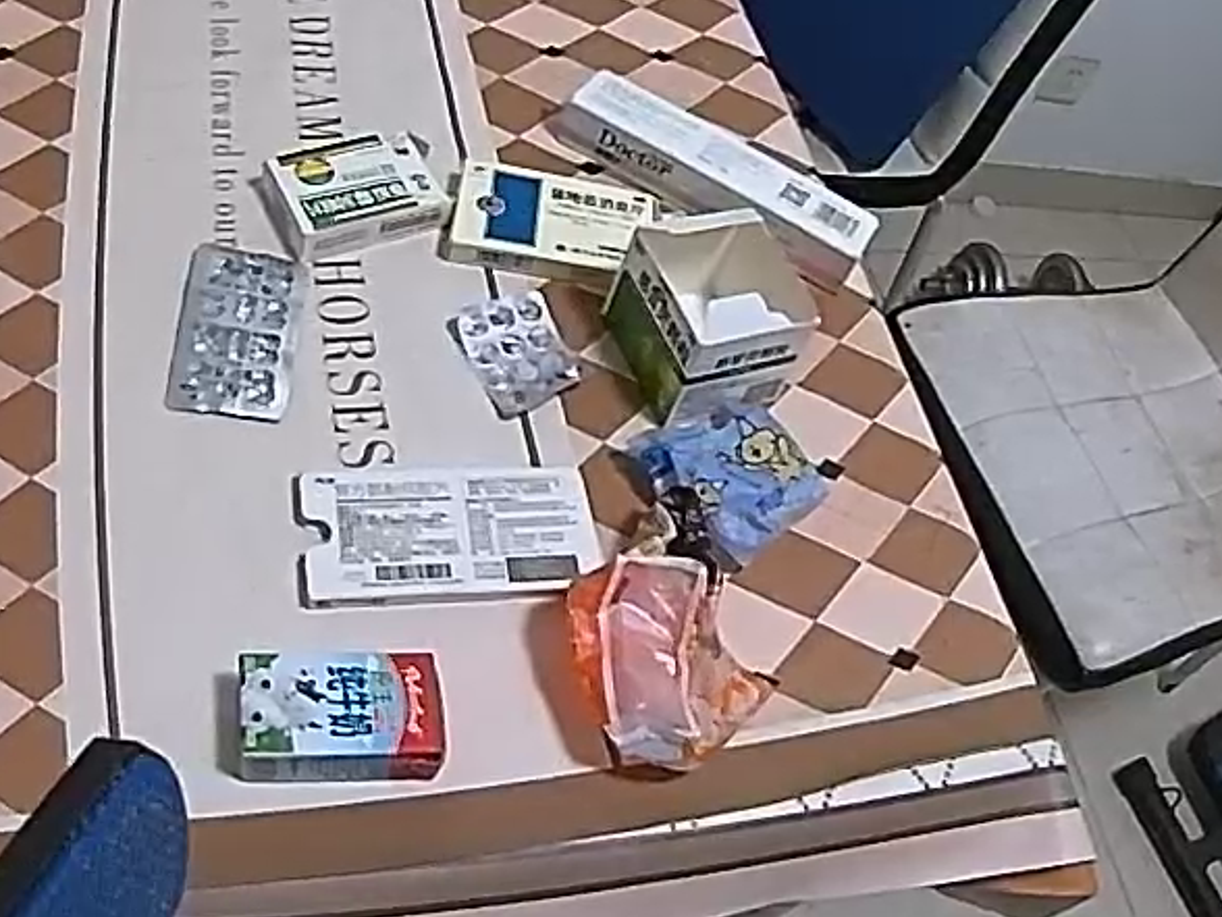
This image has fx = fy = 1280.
### Where the orange wrapper at (x=663, y=662) currently is, that's where the flat white card at (x=445, y=537) should go; what's the move in the camera's left/right, up/down and forward/back directions? [centimetres] Use signs: + is left and down and forward. Answer in JSON.
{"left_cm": -10.4, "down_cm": 5.2, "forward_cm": -2.7}

### For the blue tissue pack, the stationary target, which direction must the milk carton at (x=335, y=714) be moved horizontally in the image? Answer in JSON.
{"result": "right"}

### On screen, must the milk carton at (x=335, y=714) move down or up to reach the flat white card? Answer in JSON.
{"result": "up"}

### is the blue tissue pack down or up from the milk carton at (x=335, y=714) in the photo? one word answer
Answer in JSON.
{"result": "up"}

